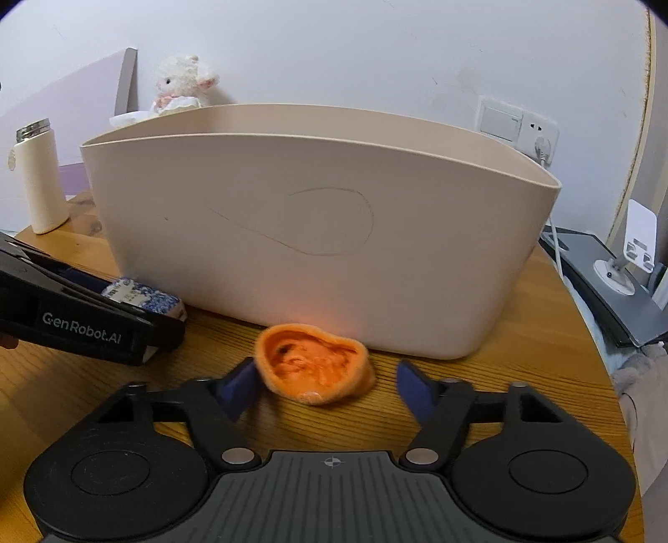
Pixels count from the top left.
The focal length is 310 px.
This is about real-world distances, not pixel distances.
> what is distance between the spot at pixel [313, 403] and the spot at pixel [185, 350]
0.088 m
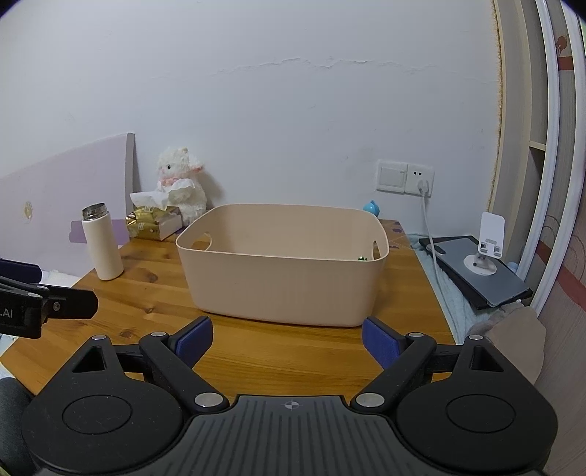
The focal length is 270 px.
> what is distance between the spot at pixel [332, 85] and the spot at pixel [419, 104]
0.249 m
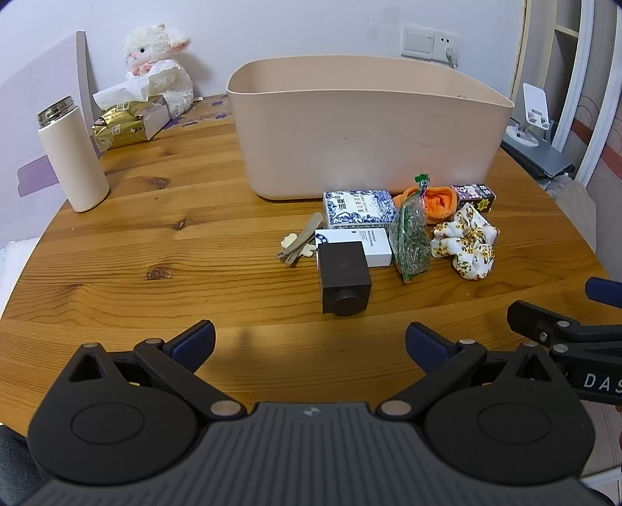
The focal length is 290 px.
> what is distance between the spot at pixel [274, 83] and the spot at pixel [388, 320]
0.337 m
